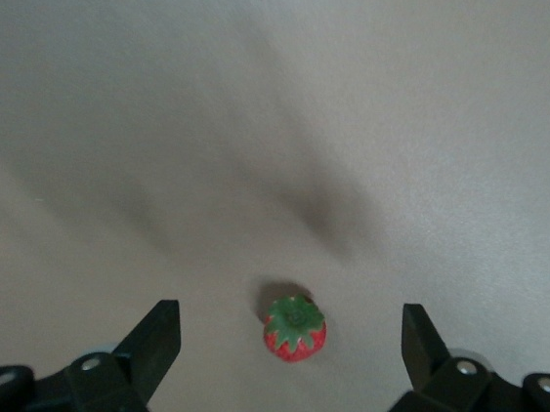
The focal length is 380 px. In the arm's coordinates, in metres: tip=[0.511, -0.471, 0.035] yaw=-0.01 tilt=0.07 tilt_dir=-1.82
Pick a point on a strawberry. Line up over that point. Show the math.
Strawberry: pixel (294, 323)
Going straight down, the gripper lands at: (297, 286)
Offset right in the picture ≈ -0.001 m
Offset up in the picture ≈ -0.015 m
Picture right, in the arm's axes = (cos(yaw), sin(yaw)) = (cos(-0.01), sin(-0.01)) = (1.000, -0.010)
Picture up, in the arm's axes = (-sin(yaw), cos(yaw)) = (0.010, 1.000)
Move = offset right × picture right + offset up × picture up = -0.001 × (1.000, -0.010) + (-0.015) × (0.010, 1.000) = (-0.001, -0.015) m
Goal = tip + move = (0.511, -0.471) + (-0.001, -0.015) = (0.510, -0.486) m
Distance to move = √((-0.001)² + (-0.015)²) = 0.015 m
Already lined up (within 0.02 m)? 0.015 < 0.02, so yes
